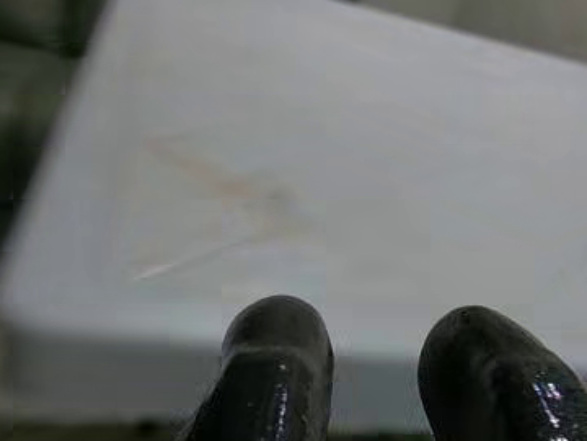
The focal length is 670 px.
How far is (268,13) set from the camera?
71.0 cm

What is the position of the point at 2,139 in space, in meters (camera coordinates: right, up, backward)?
(-0.441, 0.121, -1.036)

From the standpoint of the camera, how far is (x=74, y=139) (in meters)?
0.326

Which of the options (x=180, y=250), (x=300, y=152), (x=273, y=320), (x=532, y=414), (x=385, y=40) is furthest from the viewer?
(x=385, y=40)

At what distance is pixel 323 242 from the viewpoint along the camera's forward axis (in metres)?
0.299

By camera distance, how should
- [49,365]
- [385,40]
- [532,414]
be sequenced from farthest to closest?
[385,40], [49,365], [532,414]

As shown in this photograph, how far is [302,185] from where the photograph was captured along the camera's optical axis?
1.148 feet

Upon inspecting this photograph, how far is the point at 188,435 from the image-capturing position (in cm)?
6.7

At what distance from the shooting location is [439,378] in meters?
0.087

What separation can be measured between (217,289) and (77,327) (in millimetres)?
56

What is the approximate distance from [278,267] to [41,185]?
0.102 metres

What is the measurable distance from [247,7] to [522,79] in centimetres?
34.0

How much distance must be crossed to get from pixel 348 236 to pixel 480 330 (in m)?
0.228

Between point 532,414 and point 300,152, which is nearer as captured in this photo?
point 532,414

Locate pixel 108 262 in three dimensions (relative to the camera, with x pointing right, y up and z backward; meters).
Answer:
(-0.067, -0.015, -0.242)

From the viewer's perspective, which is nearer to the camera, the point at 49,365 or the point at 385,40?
the point at 49,365

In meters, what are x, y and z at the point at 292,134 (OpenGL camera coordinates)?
(0.000, 0.053, -0.416)

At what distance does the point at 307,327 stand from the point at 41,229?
18.0cm

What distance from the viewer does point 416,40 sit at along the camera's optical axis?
82.9 centimetres

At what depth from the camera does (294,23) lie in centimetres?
70.2

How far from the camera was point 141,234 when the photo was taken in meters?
0.266

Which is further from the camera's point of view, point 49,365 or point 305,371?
point 49,365

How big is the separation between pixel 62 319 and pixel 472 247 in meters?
0.210
